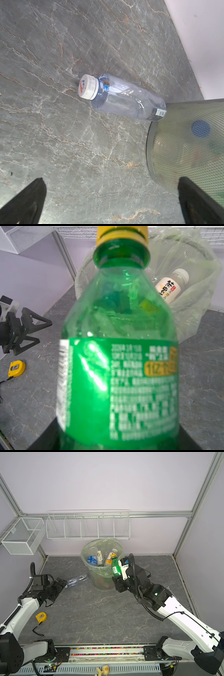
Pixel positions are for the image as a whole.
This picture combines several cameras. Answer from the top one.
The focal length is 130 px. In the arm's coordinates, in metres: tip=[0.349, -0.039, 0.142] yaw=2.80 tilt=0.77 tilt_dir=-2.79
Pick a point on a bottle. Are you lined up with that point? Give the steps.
Bottle: at (126, 100)
Going straight down, the gripper lands at: (54, 147)
Offset right in the picture ≈ 0.092 m
Offset up in the picture ≈ 0.064 m
Picture right, in the arm's axes = (cos(yaw), sin(yaw)) = (cos(2.80), sin(2.80)) = (-0.942, 0.335)
Picture up, in the arm's axes = (-sin(yaw), cos(yaw)) = (-0.335, -0.942)
Move = offset right × picture right + offset up × picture up = 0.092 × (-0.942, 0.335) + 0.064 × (-0.335, -0.942) = (-0.108, -0.029) m
New position = tip + move = (0.349, -0.039) + (-0.108, -0.029) = (0.241, -0.068) m
Length of the move = √((-0.108)² + (-0.029)²) = 0.112 m
Lined up (within 0.02 m)? 0.112 ≥ 0.02, so no
